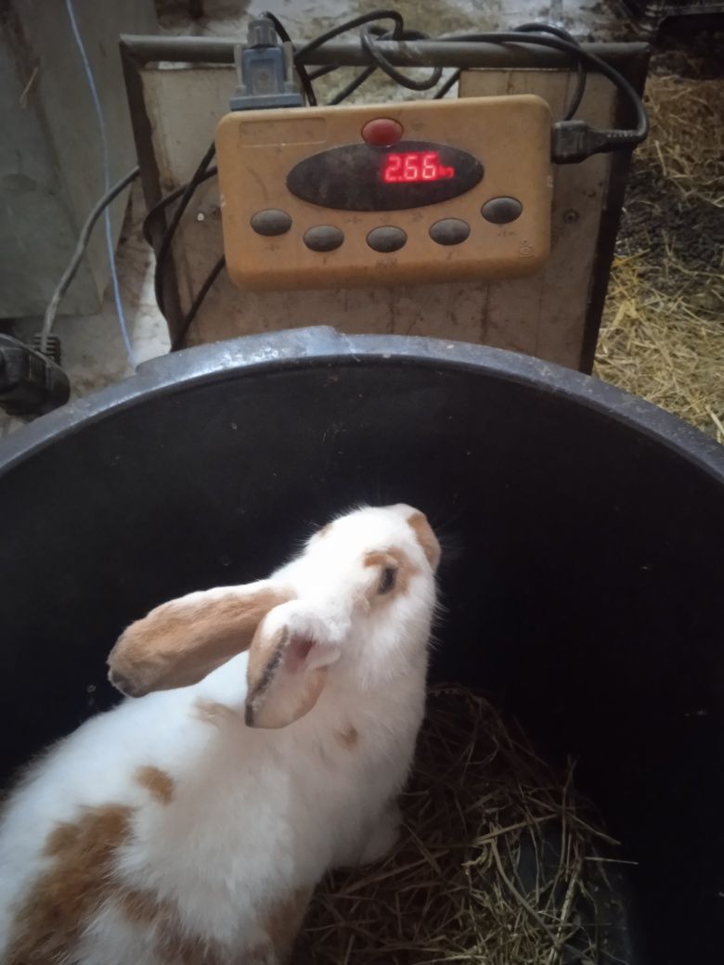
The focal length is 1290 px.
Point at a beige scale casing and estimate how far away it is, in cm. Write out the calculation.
Position in the image: (419, 254)
Edges: (222, 204), (549, 185)
Apparent size = √((549 − 222)² + (204 − 185)²) = 328 px
True size ≈ 20.4 cm
Distance from the camera = focal length × true size / apparent size = 1290 × 20.4 / 328 = 80.2 cm
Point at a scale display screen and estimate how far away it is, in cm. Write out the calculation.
Position in the image: (385, 175)
Edges: (287, 182), (482, 170)
Apparent size = √((482 − 287)² + (182 − 170)²) = 195 px
True size ≈ 12.1 cm
Distance from the camera = focal length × true size / apparent size = 1290 × 12.1 / 195 = 80.0 cm
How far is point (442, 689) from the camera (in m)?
0.872
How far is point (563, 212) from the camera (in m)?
0.864
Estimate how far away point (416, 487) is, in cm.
78.1
